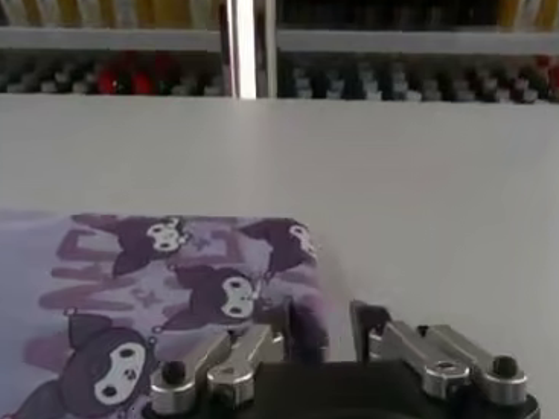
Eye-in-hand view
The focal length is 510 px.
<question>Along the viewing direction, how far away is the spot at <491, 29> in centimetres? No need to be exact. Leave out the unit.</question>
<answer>94</answer>
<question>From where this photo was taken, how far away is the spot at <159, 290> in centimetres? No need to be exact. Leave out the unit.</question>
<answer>24</answer>
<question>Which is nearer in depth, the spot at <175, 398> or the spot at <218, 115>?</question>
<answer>spot at <175, 398></answer>
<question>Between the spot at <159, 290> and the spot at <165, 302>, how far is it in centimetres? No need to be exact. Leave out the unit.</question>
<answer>1</answer>
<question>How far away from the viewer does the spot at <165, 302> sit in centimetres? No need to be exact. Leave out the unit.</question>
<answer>23</answer>
